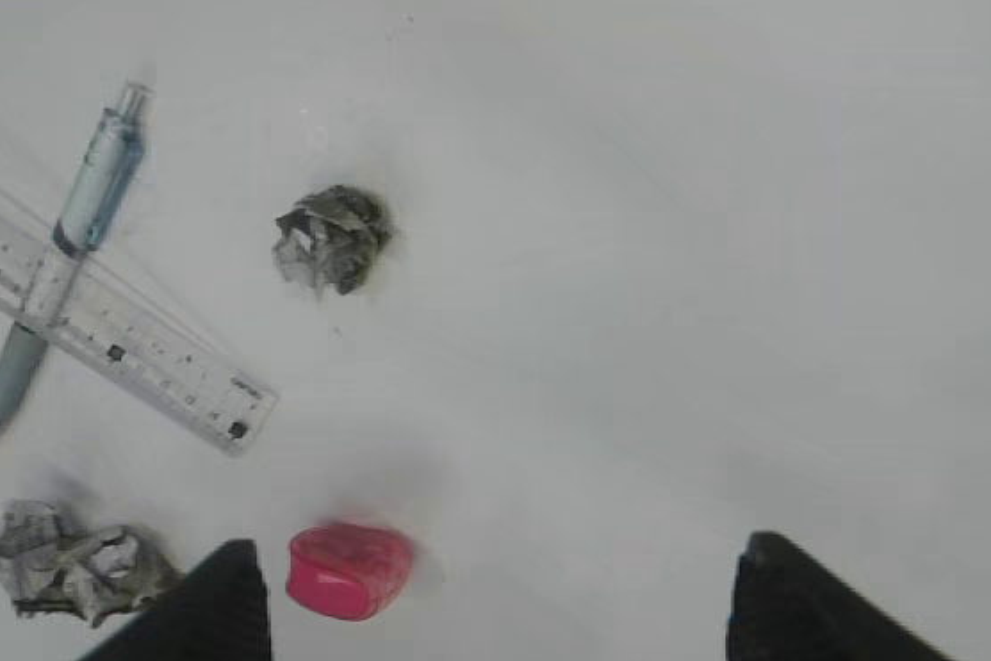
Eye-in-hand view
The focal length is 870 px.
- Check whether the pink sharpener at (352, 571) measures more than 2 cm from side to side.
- yes
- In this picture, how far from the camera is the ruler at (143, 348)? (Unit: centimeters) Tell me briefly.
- Somewhere near 31.5 cm.
